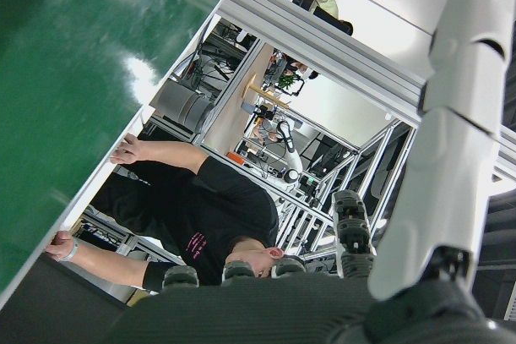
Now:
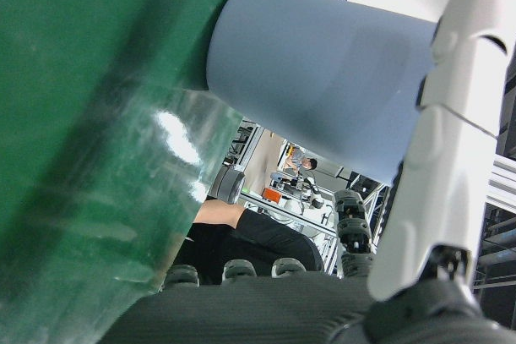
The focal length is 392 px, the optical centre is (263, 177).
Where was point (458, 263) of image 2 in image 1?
on the gripper
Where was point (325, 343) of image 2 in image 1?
on the gripper
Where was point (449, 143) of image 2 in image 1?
moved
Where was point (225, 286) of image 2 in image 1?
on the gripper
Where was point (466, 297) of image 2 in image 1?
on the gripper
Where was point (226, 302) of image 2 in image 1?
on the gripper
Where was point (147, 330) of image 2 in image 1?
on the gripper
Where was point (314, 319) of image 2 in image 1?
on the gripper
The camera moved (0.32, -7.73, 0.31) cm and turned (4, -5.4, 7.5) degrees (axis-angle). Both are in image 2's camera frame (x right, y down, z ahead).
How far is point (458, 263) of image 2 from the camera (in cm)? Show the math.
Match in image 1: it moves with the camera, so can't triangulate
Estimated depth ≈ 7.2 cm
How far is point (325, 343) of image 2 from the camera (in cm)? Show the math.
Match in image 1: it moves with the camera, so can't triangulate
Estimated depth ≈ 7.6 cm
